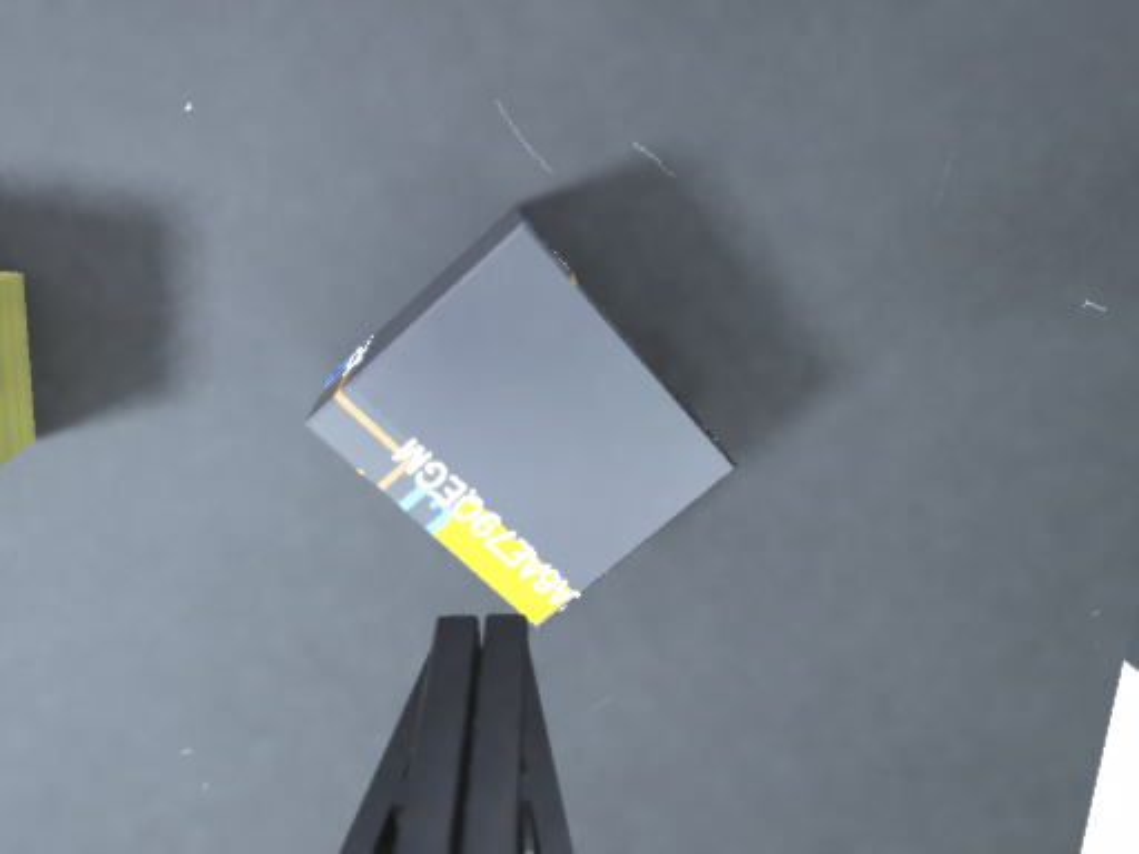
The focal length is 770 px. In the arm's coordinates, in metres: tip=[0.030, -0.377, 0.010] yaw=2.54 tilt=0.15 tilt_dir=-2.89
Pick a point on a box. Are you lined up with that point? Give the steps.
Box: at (519, 423)
Spot straight below the gripper: (478, 459)
Gap right in the picture: about 0.008 m
Gap up in the picture: about 0.006 m
Picture right, in the arm's axes = (cos(yaw), sin(yaw)) = (cos(2.54), sin(2.54)) = (-0.824, 0.566)
Picture up, in the arm's axes = (-sin(yaw), cos(yaw)) = (-0.566, -0.824)
Move = gap right * picture right + gap up * picture up = 0.008 * (-0.824, 0.566) + 0.006 * (-0.566, -0.824) = (-0.010, 0.000) m
New position = tip + move = (0.030, -0.377) + (-0.010, 0.000) = (0.020, -0.377) m
Length of the move = sqrt((-0.010)^2 + 0.000^2) = 0.010 m
Lined up (within 0.02 m)? 0.010 < 0.02, so yes
